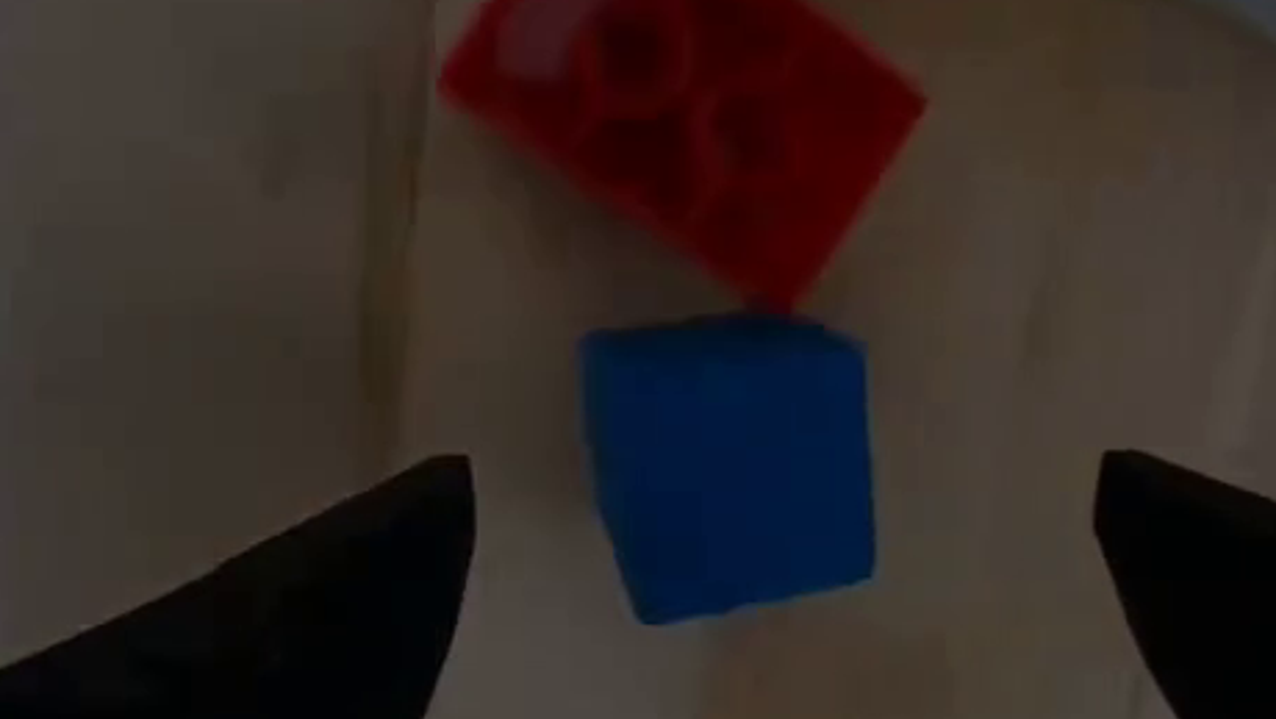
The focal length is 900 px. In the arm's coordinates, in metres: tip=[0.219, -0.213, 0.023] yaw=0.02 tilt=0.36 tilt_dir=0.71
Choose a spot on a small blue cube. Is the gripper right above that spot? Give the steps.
Small blue cube: pixel (725, 464)
Spot straight below the gripper: (791, 490)
Error right in the picture ≈ -0.008 m
Error up in the picture ≈ 0.004 m
Picture right, in the arm's axes = (cos(yaw), sin(yaw)) = (cos(0.02), sin(0.02)) = (1.000, 0.020)
Picture up, in the arm's axes = (-sin(yaw), cos(yaw)) = (-0.020, 1.000)
Move = error right × picture right + error up × picture up = -0.008 × (1.000, 0.020) + 0.004 × (-0.020, 1.000) = (-0.008, 0.004) m
Goal = tip + move = (0.219, -0.213) + (-0.008, 0.004) = (0.211, -0.209) m
Distance to move = √((-0.008)² + 0.004²) = 0.009 m
Lined up (within 0.02 m)? 0.009 < 0.02, so yes
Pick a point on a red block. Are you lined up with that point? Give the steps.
Red block: pixel (680, 73)
Spot straight below the gripper: (791, 490)
Error right in the picture ≈ -0.012 m
Error up in the picture ≈ 0.049 m
Picture right, in the arm's axes = (cos(yaw), sin(yaw)) = (cos(0.02), sin(0.02)) = (1.000, 0.020)
Picture up, in the arm's axes = (-sin(yaw), cos(yaw)) = (-0.020, 1.000)
Move = error right × picture right + error up × picture up = -0.012 × (1.000, 0.020) + 0.049 × (-0.020, 1.000) = (-0.013, 0.049) m
Goal = tip + move = (0.219, -0.213) + (-0.013, 0.049) = (0.206, -0.164) m
Distance to move = √((-0.013)² + 0.049²) = 0.051 m
Lined up (within 0.02 m)? 0.051 ≥ 0.02, so no
